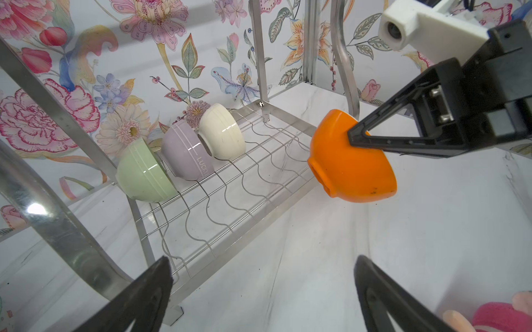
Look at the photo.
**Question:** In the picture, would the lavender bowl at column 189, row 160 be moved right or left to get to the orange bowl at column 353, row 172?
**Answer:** right

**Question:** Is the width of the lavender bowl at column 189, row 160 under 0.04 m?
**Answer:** no

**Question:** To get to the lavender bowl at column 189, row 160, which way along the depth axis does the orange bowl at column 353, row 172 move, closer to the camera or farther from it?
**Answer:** farther

